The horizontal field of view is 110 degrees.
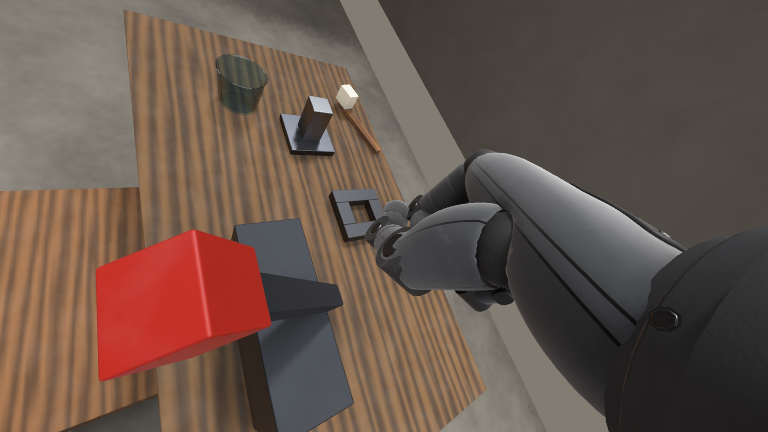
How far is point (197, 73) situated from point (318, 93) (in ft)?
1.04

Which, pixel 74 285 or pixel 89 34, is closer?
pixel 74 285

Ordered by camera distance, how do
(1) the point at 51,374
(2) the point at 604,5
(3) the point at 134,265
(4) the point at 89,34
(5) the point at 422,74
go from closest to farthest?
(3) the point at 134,265
(1) the point at 51,374
(4) the point at 89,34
(2) the point at 604,5
(5) the point at 422,74

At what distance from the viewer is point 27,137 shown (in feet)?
3.40

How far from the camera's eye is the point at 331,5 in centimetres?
278.5

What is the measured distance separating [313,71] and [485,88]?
2.08 metres

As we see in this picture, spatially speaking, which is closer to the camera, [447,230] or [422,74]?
[447,230]

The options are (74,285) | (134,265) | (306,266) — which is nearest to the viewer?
(134,265)

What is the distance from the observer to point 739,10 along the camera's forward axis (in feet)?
4.50

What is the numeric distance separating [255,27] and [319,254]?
7.248 feet

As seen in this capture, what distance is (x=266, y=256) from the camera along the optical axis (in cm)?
36.2

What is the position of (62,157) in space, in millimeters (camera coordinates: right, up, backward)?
(-1262, 230, -1063)

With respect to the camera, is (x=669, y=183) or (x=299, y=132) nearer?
(x=299, y=132)

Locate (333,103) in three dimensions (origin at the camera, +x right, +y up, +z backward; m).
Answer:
(-0.162, 0.360, -0.867)

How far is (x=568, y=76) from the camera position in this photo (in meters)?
1.97

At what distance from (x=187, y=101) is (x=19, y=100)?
113.1 cm

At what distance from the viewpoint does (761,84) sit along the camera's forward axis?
1343 mm

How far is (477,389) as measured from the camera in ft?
2.12

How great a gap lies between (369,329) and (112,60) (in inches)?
72.11

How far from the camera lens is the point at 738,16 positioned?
1.38 meters

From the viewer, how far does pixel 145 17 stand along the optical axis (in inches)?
25.77

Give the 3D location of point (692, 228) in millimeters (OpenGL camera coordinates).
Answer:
(1790, -73, -1571)

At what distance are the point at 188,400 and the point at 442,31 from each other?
3.33 meters
